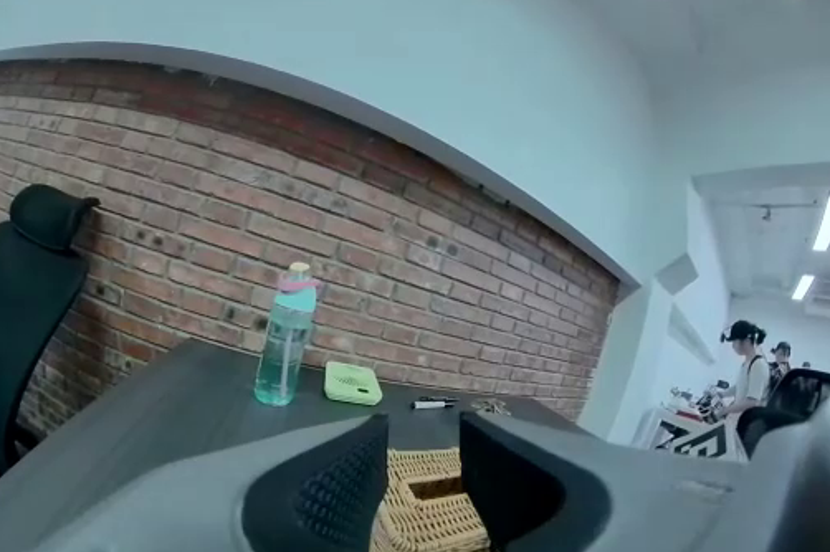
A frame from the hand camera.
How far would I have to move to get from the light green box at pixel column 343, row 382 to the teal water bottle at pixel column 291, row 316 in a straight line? 22.2 cm
